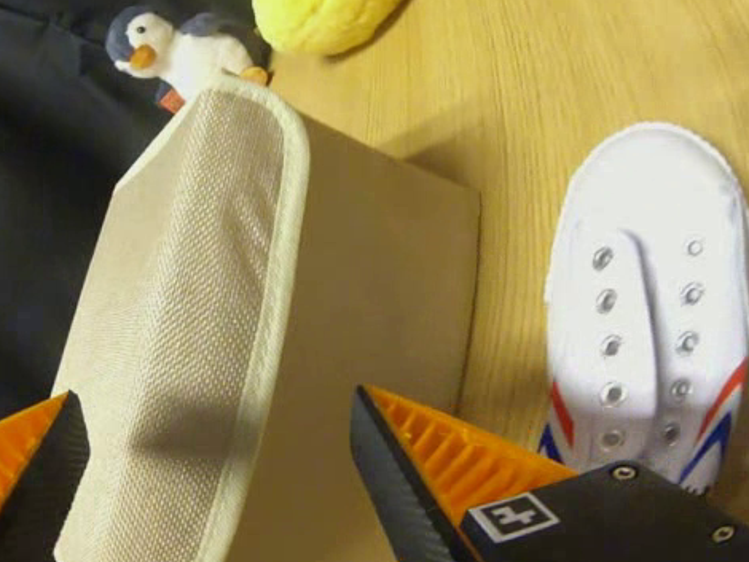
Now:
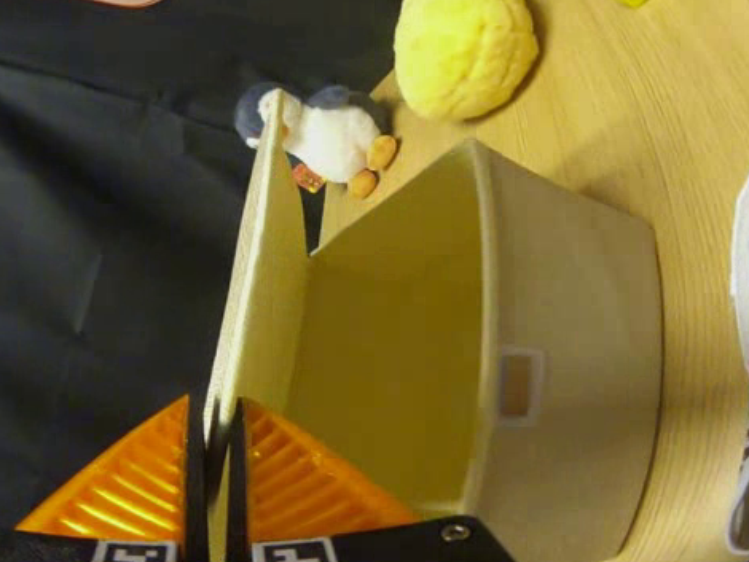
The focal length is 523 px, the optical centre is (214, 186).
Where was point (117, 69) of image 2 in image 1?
out of view
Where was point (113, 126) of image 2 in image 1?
[10, 47]
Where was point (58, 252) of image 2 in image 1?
out of view
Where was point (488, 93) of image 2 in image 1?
[341, 29]
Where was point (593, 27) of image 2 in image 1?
out of view
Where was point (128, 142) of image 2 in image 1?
[22, 63]
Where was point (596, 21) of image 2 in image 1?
out of view
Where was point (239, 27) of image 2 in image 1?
out of view
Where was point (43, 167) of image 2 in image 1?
out of view
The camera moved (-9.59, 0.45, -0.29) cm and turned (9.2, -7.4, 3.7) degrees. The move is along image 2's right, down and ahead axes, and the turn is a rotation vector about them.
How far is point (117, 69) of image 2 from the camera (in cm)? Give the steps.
Same point in image 1: out of view, so can't triangulate
Depth by eye: about 109.7 cm
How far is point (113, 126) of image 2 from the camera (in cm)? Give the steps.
Same point in image 1: (10, 47)
Lens distortion: too large to triangulate
Depth by eye: about 111.2 cm
